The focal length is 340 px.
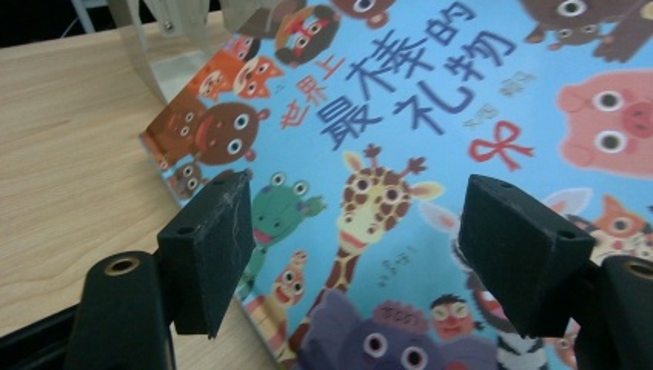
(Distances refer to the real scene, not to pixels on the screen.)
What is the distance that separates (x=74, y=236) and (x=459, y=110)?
23.4 cm

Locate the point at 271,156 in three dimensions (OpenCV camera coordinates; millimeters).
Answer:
(-30, -16, 185)

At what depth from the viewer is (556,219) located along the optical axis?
0.230 ft

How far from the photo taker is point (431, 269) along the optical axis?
138mm

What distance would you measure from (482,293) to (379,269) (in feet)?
0.135

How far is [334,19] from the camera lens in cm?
19.9

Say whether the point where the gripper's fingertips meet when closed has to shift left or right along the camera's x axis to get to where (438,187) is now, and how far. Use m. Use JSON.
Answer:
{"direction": "right", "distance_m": 0.040}

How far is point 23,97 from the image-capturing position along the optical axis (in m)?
0.311

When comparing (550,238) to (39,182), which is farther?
(39,182)

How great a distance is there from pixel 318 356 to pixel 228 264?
0.271 feet

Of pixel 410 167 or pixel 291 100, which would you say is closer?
pixel 410 167

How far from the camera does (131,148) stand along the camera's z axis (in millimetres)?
267

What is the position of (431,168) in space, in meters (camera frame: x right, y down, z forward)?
(0.048, -0.007, 0.151)

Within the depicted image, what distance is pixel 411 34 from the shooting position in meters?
0.177

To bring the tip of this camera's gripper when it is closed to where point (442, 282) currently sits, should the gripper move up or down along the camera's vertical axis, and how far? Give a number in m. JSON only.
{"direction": "down", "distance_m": 0.032}

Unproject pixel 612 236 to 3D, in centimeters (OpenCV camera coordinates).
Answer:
(10.5, 1.9, 12.2)

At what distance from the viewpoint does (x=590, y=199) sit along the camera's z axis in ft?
0.419

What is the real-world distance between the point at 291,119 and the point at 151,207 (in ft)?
0.388

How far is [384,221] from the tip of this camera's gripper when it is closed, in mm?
41

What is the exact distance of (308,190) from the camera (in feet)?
0.557

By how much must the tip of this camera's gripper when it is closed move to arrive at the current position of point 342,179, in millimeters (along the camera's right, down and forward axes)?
(-2, -10, 51)

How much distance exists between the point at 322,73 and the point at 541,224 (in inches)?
5.84

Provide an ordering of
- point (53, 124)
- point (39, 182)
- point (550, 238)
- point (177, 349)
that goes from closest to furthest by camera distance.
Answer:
1. point (550, 238)
2. point (177, 349)
3. point (39, 182)
4. point (53, 124)

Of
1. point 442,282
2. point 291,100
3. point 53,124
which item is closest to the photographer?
point 442,282

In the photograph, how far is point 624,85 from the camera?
136 mm

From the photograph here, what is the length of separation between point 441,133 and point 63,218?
0.237m

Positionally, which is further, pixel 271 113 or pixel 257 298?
pixel 271 113
